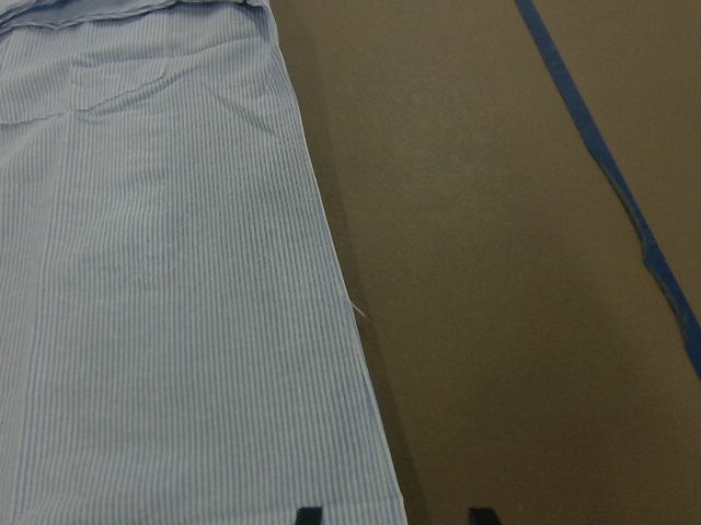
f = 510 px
Q: For this photo, is the point at x=464, y=91 or the point at x=206, y=422 closer to the camera?
A: point at x=206, y=422
Q: Distance of the point at x=34, y=254 relative to the point at x=105, y=412 in mm? Digits only.
A: 102
Q: Less than 130 mm from the camera: is that where the point at x=278, y=360 is? Yes or no?
A: no
Q: More than 90 mm between the camera and the point at x=105, y=412? Yes or no?
A: yes
Q: What's the distance to the point at x=34, y=254 from the camera position in mm? Digits only.
A: 268
Q: Range to the point at x=469, y=339 in mm? Digits only.
A: 219
Q: Tell me the distance between the camera and the point at x=382, y=350. Use mm. Digits only.
A: 222
Q: Estimate the true distance between the point at x=206, y=422 and the point at x=382, y=350. Use mm. Digits only.
A: 82
